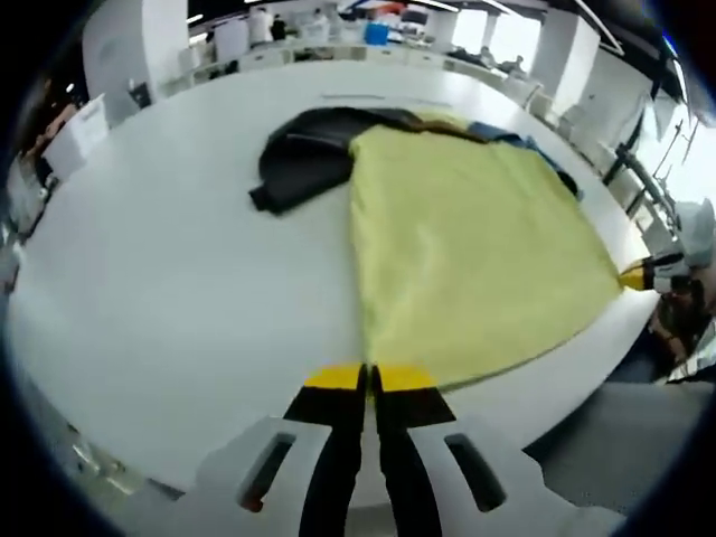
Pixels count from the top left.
<question>The garment at (469, 246): more than 40 cm from the lens or not?</question>
<answer>No.</answer>
<question>Would you say pixel (570, 299) is behind pixel (481, 399), depth-wise, from the camera's view?</question>
<answer>Yes.</answer>
<question>Given pixel (457, 302) and pixel (491, 223), return the one farther from the camera.</question>
<answer>pixel (491, 223)</answer>
